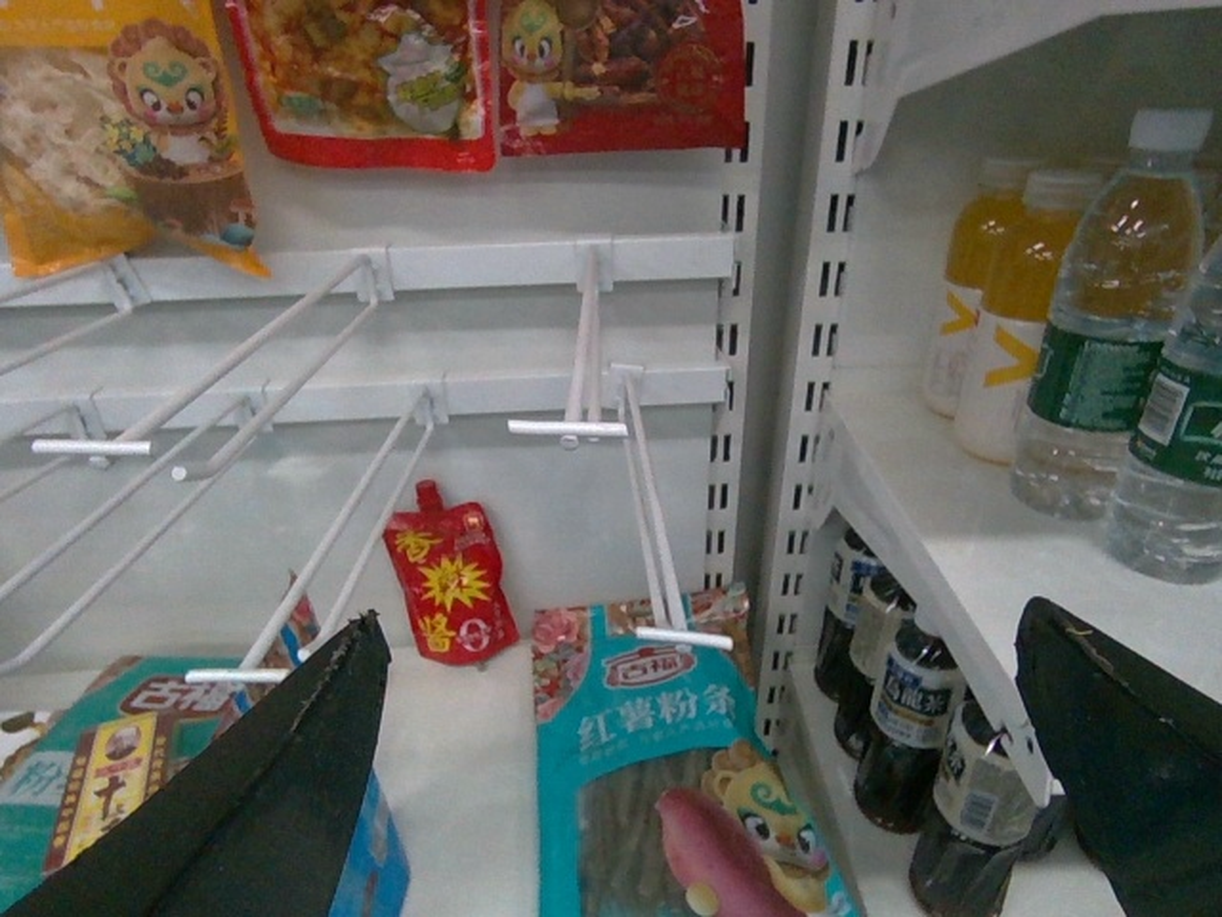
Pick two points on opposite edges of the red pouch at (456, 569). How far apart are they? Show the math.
Actual size ≈ 8.9 cm
Opposite edges: (403, 586), (499, 556)
Size in the image = √((499 − 403)² + (586 − 556)²) = 101 px
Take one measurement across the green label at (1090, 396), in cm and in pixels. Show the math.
Actual size ≈ 5.2 cm
Opposite edges: (1085, 430), (1100, 338)
Size in the image = √((1100 − 1085)² + (430 − 338)²) = 93 px
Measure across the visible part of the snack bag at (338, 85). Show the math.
Actual size ≈ 14.1 cm
Opposite edges: (249, 85), (489, 85)
Size in the image = 489 − 249 = 240 px
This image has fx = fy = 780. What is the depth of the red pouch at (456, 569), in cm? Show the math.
Depth = focal length × actual size / size in the image = 780 × 8.9 / 101 = 68.7 cm
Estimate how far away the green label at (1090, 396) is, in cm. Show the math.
Depth = focal length × actual size / size in the image = 780 × 5.2 / 93 = 43.6 cm
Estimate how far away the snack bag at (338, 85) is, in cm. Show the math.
Depth = focal length × actual size / size in the image = 780 × 14.1 / 240 = 45.8 cm
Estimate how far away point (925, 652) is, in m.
0.530
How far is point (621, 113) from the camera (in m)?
0.464
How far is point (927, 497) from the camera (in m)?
0.488
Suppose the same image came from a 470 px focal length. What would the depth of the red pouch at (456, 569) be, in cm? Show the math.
Depth = focal length × actual size / size in the image = 470 × 8.9 / 101 = 41.4 cm
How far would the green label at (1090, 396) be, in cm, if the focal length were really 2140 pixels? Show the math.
Depth = focal length × actual size / size in the image = 2140 × 5.2 / 93 = 119.7 cm
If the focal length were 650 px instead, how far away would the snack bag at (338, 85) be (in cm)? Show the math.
Depth = focal length × actual size / size in the image = 650 × 14.1 / 240 = 38.2 cm
